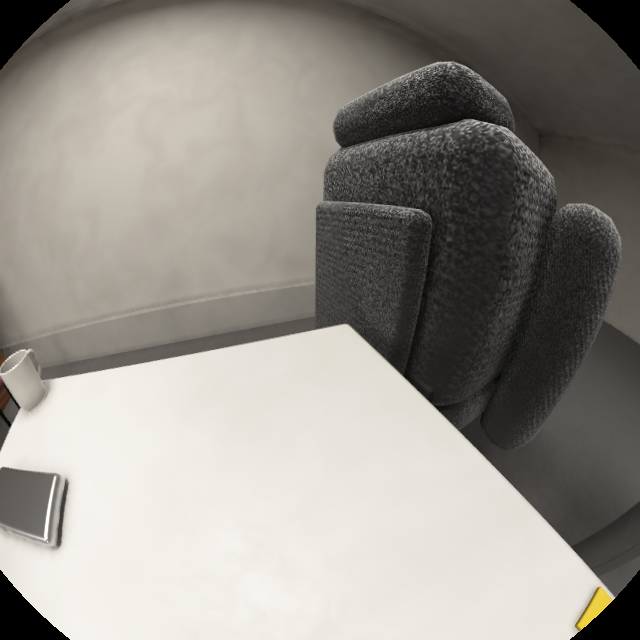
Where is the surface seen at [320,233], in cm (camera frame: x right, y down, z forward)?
(0.1, -25.2, 68.3)

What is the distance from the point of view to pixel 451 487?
0.204m

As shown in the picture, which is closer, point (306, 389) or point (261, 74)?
point (306, 389)

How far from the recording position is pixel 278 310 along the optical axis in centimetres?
198.0

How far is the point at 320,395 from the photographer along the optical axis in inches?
13.74

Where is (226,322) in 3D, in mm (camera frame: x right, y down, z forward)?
(-739, 20, 1839)

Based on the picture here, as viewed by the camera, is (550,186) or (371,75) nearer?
(550,186)

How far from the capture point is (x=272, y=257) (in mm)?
1842

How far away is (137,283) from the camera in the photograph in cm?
147.1

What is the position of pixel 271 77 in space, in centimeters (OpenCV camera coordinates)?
(-35.8, -179.1, 114.4)

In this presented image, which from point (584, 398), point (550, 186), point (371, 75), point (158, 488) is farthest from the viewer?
point (371, 75)

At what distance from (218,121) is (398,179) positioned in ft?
5.260

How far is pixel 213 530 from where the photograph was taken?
0.162 metres

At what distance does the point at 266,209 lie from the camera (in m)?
1.653

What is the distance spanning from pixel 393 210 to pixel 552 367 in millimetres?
438

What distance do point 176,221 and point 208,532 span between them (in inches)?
70.63

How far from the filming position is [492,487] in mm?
190

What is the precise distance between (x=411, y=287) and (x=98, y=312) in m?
2.173

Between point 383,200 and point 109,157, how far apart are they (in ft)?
6.184

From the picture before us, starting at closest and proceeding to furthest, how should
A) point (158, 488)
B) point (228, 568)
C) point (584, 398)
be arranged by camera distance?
1. point (228, 568)
2. point (158, 488)
3. point (584, 398)

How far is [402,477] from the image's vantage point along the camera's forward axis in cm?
22.6

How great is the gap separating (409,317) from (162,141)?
6.111 feet
